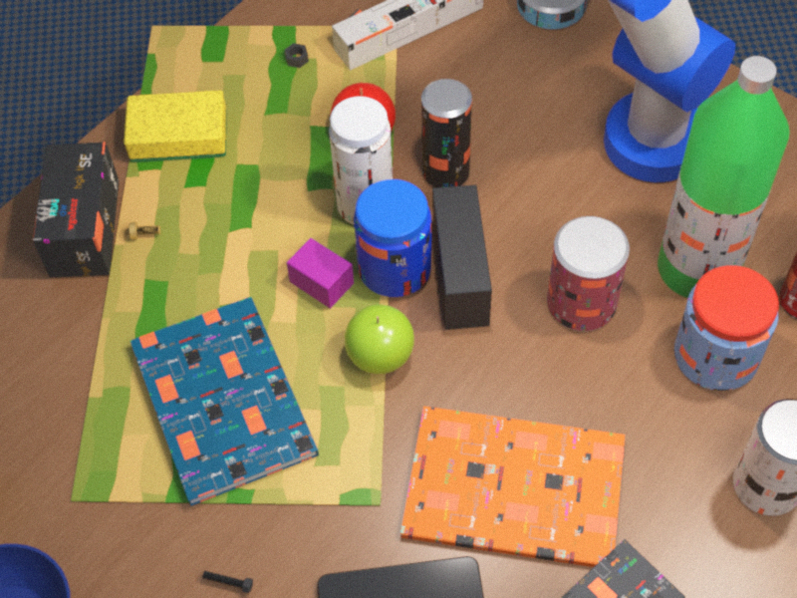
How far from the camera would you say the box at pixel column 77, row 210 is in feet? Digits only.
4.5

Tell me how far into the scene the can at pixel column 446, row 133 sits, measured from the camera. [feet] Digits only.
4.5

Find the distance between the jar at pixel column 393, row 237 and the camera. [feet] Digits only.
4.2

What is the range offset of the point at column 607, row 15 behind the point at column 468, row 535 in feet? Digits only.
1.2

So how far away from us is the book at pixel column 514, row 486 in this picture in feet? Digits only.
4.1

